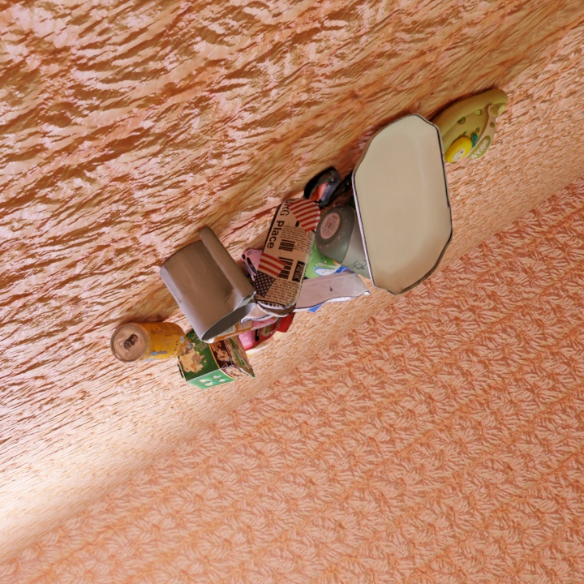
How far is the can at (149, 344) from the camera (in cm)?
109.9
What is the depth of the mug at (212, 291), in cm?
92.8
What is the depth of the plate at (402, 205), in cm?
104.6
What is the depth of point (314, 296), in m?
1.149
